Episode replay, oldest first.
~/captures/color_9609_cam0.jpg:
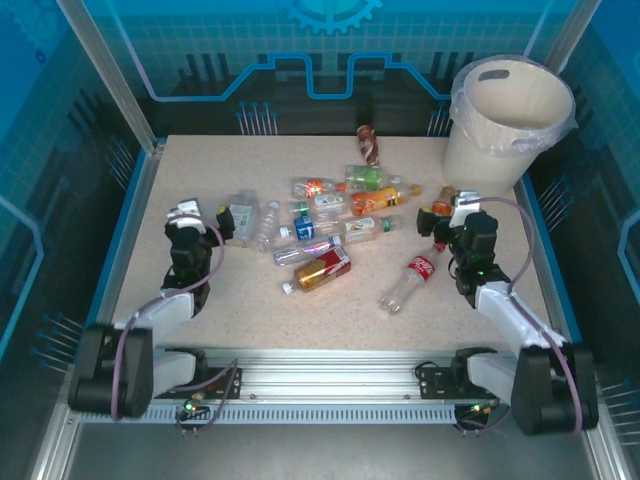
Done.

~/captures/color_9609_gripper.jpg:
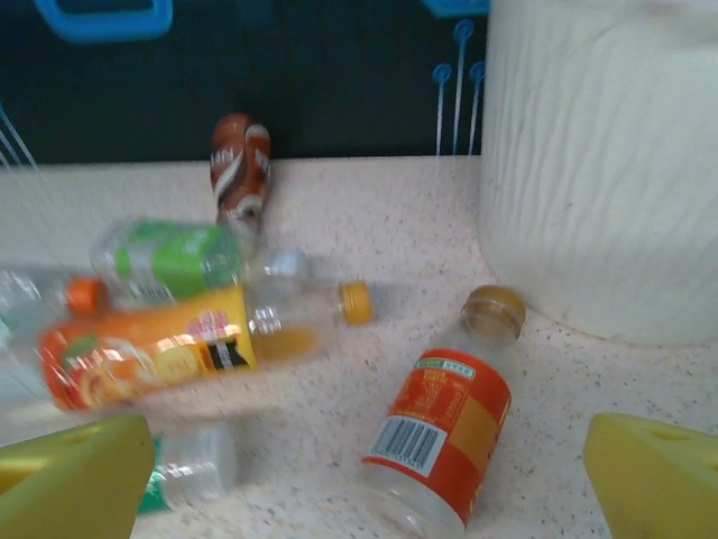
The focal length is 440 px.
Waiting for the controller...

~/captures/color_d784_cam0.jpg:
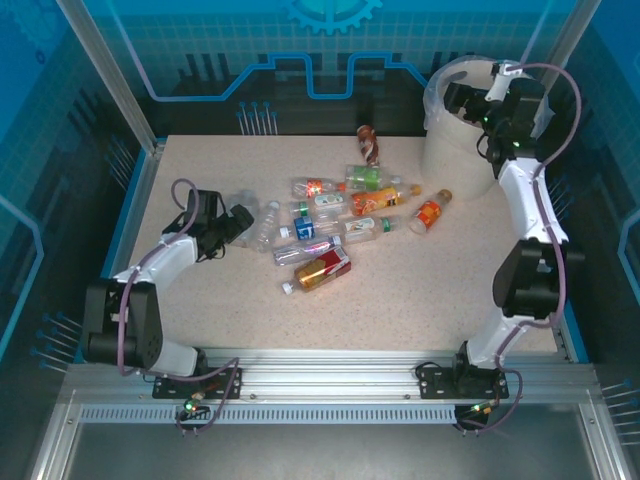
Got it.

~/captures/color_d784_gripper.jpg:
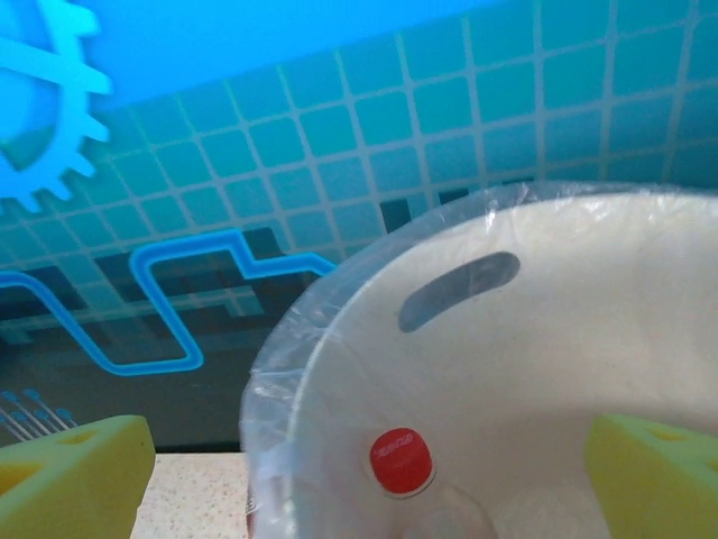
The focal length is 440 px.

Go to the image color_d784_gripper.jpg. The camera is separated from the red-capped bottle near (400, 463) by eight inches.
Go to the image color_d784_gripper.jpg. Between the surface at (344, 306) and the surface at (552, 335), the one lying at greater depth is the surface at (552, 335).
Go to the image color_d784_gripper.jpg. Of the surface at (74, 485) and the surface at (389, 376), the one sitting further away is the surface at (389, 376).
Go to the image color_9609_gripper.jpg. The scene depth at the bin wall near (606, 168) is nine inches.
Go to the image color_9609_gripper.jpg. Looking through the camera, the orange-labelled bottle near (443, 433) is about eight inches away.
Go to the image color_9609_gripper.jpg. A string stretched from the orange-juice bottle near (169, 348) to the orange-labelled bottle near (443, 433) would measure seven inches.
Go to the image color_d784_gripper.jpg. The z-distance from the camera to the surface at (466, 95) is ten inches.
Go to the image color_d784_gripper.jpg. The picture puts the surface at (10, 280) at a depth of sixteen inches.
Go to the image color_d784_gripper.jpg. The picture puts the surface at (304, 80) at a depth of eleven inches.
